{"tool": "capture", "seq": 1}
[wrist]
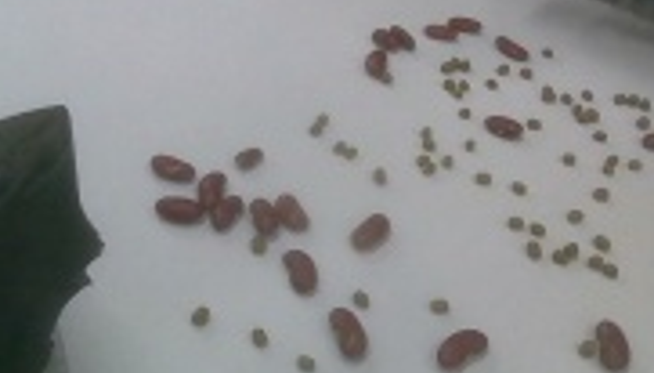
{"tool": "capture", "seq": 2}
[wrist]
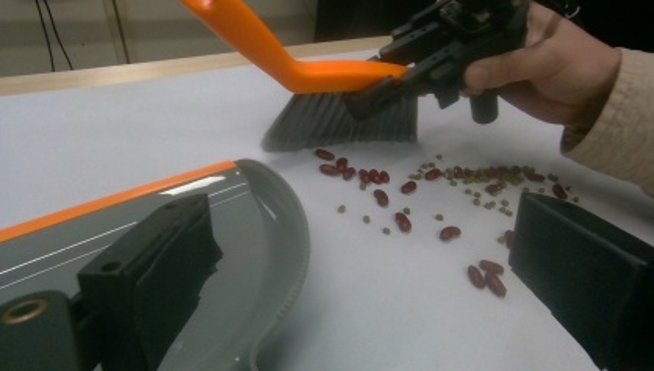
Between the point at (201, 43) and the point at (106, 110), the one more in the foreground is the point at (106, 110).
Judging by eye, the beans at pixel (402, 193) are 26.1 cm from the camera.
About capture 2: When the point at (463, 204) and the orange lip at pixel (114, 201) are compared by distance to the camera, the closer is the orange lip at pixel (114, 201).
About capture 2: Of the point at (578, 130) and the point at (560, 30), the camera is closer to the point at (560, 30).
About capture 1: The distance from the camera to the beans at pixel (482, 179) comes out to 28.4 cm.
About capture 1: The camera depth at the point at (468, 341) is 23.0 cm.
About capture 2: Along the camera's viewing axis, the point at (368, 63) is 25.6 cm out.
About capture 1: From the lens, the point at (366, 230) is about 26.1 cm away.
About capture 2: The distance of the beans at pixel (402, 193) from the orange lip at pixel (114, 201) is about 19.6 cm.
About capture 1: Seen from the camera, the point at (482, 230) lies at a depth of 26.9 cm.
